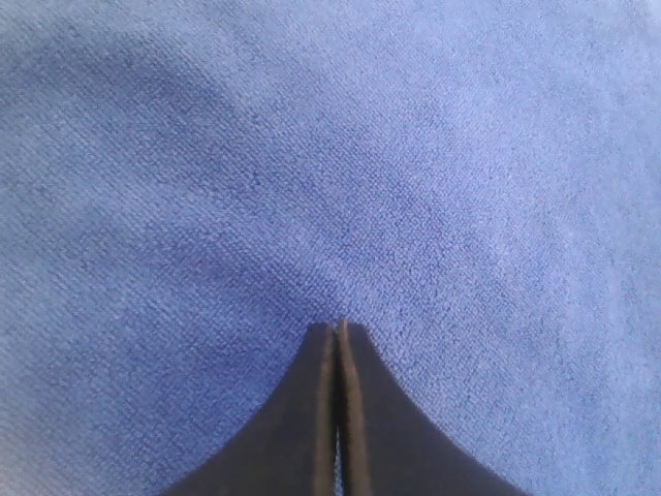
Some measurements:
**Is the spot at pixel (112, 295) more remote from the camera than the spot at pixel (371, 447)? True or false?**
true

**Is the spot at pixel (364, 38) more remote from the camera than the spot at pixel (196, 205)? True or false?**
true

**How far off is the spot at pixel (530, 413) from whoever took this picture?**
Maybe 14.2 centimeters.

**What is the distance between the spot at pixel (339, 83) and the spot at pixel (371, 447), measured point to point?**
Approximately 9.6 centimeters.

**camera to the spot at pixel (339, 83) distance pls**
The depth is 13.7 centimeters.

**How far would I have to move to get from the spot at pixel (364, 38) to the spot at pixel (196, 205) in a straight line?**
About 6.7 centimeters apart.

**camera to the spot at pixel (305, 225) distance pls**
Roughly 12.8 centimeters from the viewpoint.

